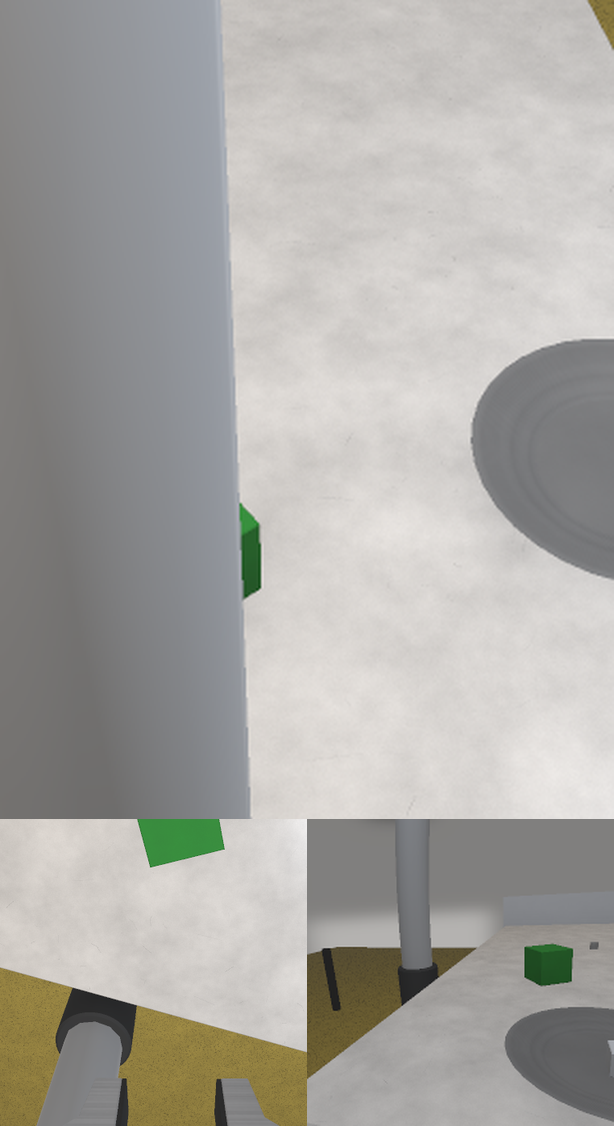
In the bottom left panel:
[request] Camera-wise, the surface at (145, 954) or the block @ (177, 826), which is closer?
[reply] block @ (177, 826)
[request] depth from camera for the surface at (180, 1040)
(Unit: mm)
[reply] 1501
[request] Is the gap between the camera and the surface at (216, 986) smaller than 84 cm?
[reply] yes
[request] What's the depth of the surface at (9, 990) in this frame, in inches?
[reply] 56.4
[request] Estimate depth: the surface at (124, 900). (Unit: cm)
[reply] 47.9
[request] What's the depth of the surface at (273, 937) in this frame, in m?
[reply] 0.492
